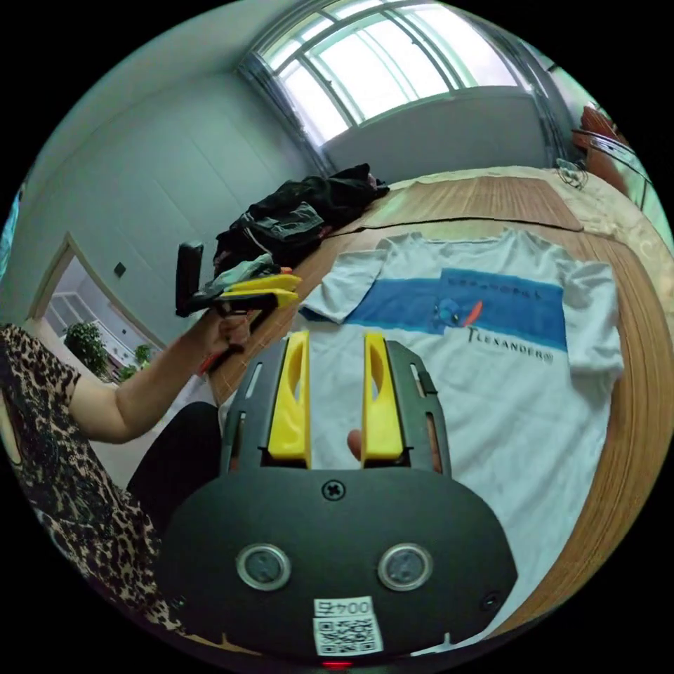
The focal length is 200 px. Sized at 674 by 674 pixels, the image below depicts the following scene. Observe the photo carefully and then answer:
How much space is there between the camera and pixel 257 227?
83.3 centimetres

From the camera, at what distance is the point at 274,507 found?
0.039 m

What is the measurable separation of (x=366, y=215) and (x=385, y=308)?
719mm

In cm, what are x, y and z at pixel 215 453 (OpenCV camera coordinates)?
(-28.1, 25.1, 34.7)

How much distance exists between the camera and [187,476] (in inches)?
11.21

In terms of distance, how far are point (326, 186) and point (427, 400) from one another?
3.731ft

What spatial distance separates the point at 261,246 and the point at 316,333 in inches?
26.97

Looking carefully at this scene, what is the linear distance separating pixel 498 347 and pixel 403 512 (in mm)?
252

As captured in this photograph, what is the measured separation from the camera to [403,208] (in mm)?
676

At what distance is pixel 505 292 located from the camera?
242 mm

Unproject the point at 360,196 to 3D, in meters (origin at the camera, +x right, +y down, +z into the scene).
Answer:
(0.110, -0.768, 0.867)

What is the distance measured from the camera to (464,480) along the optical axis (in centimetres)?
13.7

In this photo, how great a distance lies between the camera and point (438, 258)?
0.374 meters

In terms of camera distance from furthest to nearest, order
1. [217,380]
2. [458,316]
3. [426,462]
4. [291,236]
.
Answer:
[291,236]
[217,380]
[458,316]
[426,462]

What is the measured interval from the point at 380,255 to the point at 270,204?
77.0 cm

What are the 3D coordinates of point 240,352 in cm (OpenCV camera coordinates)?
(-28.9, 3.1, 52.8)

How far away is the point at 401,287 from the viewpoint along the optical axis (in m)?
0.367

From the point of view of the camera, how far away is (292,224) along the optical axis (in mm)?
783

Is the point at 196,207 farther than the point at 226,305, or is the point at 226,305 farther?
the point at 196,207

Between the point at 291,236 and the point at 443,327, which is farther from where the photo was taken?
the point at 291,236

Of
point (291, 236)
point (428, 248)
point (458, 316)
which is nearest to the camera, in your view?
point (458, 316)

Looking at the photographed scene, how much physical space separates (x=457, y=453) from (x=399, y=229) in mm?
626

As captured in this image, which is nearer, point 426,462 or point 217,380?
point 426,462
